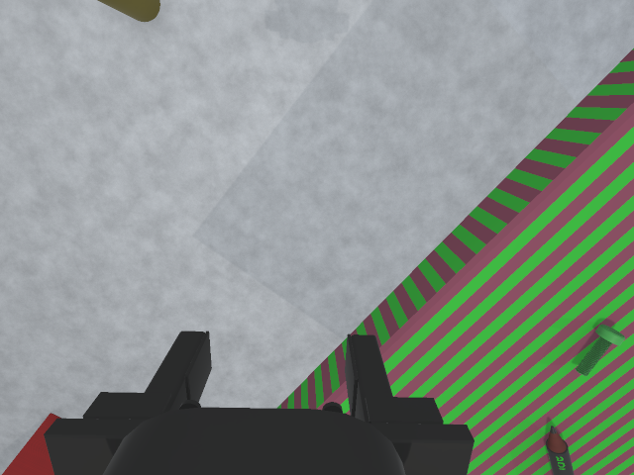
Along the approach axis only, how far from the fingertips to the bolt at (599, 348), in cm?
Still 1.3 centimetres.

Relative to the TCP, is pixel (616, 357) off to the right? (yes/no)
yes

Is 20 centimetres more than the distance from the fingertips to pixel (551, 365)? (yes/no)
yes

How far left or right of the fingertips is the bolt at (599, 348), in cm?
Should be 13.5 centimetres to the right.

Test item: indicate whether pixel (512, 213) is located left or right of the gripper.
Should be right.

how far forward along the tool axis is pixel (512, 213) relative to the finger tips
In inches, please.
I'd say 0.8 inches.

